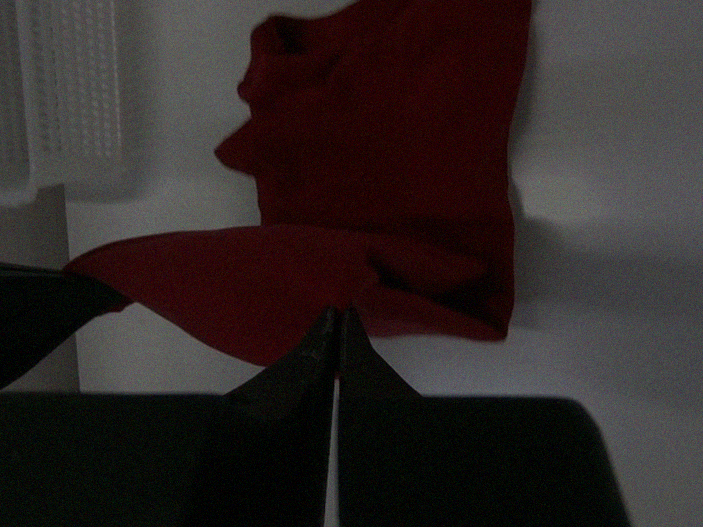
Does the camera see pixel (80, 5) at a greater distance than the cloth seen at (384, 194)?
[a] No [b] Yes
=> b
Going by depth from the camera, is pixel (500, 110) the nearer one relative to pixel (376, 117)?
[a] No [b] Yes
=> b
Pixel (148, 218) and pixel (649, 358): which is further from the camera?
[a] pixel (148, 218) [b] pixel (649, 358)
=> a
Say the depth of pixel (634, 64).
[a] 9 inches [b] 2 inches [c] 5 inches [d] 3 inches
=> a
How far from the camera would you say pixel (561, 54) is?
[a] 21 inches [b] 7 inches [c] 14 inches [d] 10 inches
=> d
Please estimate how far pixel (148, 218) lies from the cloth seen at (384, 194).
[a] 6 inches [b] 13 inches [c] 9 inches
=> b
